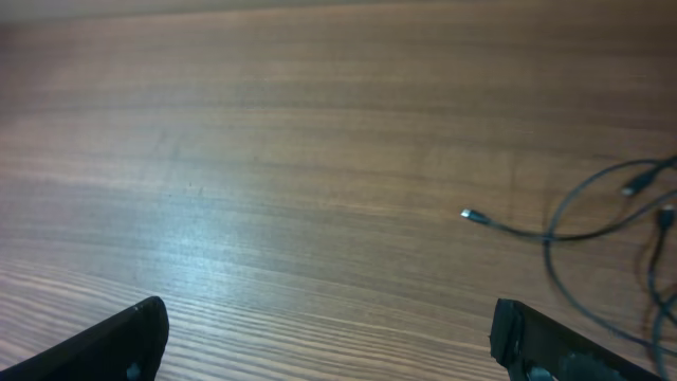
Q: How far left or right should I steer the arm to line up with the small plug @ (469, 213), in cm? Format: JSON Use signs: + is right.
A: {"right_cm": 14.3}
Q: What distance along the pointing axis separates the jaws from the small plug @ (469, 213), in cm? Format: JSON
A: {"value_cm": 25.6}
